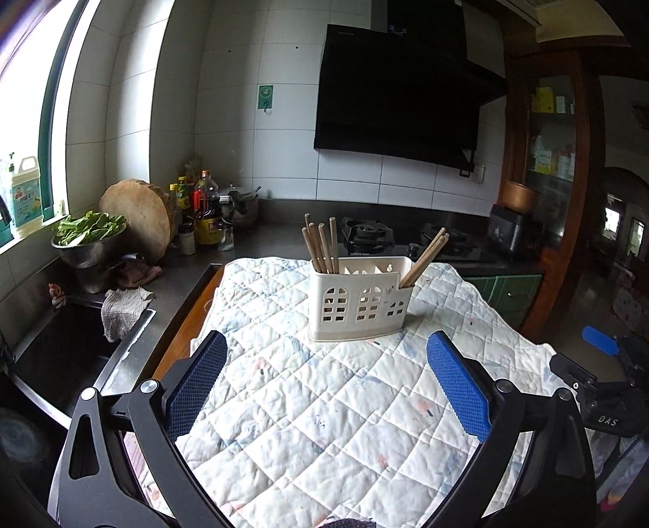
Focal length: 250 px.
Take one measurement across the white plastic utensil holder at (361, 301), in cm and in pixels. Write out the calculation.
Physical span: about 15.7 cm
Edges: (360, 257), (361, 339)
Span in the image = sqrt((361 - 360)^2 + (339 - 257)^2) = 82 px
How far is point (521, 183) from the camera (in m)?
1.129
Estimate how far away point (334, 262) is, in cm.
38.1
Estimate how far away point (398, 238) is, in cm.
116.5
